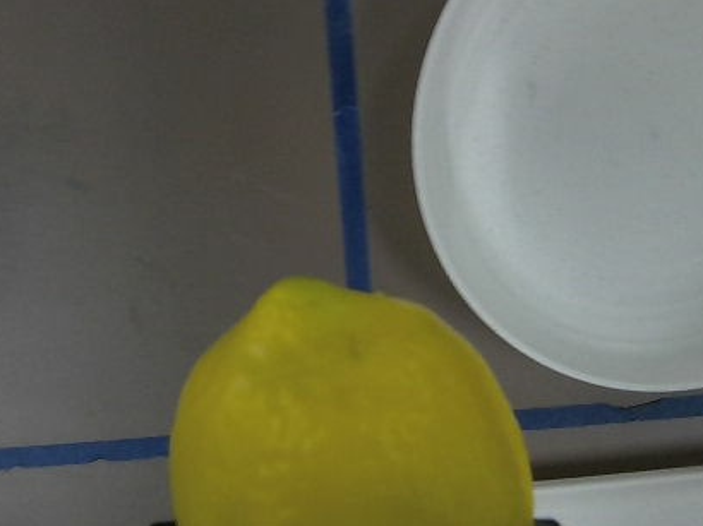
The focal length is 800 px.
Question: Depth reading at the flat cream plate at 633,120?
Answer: 321 millimetres

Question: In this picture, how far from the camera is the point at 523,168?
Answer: 320 millimetres

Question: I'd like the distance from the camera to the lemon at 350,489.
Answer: 128 millimetres

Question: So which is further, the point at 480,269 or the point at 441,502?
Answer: the point at 480,269

